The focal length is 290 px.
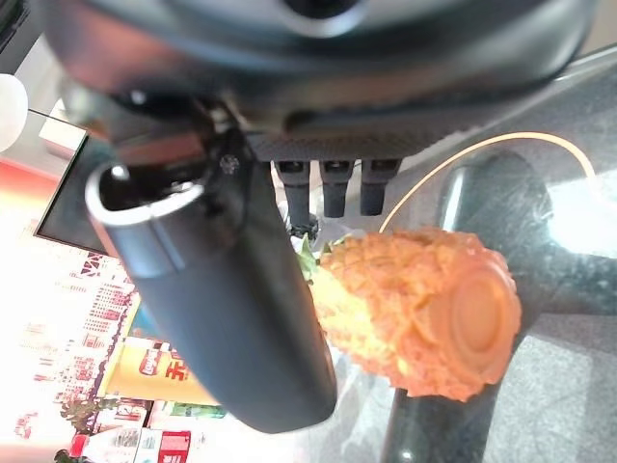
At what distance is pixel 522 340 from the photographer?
18.2cm

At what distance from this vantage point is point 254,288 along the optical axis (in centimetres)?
6.1

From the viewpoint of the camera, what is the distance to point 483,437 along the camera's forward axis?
185 millimetres

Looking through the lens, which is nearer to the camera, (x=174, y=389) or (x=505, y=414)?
(x=505, y=414)

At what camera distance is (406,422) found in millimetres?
239

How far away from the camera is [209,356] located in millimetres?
66

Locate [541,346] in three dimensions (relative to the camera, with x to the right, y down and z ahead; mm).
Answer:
(139, 63, 171)

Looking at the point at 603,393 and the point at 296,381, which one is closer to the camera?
the point at 296,381

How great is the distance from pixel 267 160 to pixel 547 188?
0.206 meters

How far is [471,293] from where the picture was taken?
0.501 feet

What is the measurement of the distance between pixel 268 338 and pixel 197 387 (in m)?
0.487

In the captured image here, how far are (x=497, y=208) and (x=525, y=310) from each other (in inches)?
3.16

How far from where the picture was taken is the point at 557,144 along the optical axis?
0.199 metres

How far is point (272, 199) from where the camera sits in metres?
0.066

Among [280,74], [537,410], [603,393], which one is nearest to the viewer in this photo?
[280,74]

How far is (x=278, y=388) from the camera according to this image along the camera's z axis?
0.077 metres

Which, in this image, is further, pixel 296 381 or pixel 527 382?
pixel 527 382

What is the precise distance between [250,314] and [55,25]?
0.055m

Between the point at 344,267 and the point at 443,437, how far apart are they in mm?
163

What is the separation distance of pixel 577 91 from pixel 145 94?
27.2 centimetres

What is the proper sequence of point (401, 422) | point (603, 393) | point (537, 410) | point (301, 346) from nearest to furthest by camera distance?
1. point (301, 346)
2. point (603, 393)
3. point (537, 410)
4. point (401, 422)

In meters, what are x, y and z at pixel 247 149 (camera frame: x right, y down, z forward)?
(-0.012, -0.019, 0.060)

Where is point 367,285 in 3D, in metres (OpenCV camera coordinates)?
(0.031, 0.022, 0.145)
